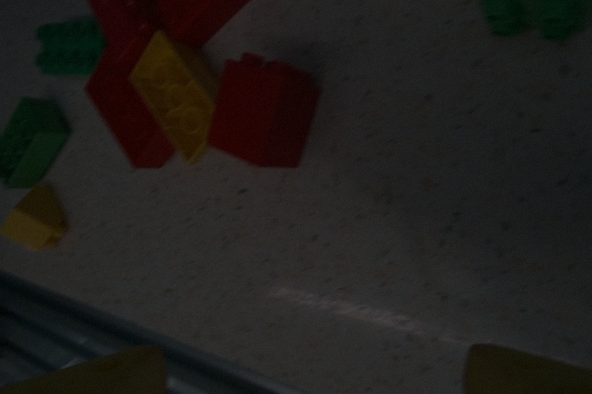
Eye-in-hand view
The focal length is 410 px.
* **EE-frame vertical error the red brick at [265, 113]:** up by 36 millimeters
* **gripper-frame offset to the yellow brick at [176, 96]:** left by 68 millimeters / up by 35 millimeters / forward by 143 millimeters
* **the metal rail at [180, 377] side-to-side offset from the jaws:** left by 80 millimeters
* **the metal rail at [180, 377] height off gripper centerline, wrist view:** down by 128 millimeters
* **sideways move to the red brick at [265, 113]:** left by 19 millimeters
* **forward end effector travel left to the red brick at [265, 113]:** 98 millimeters
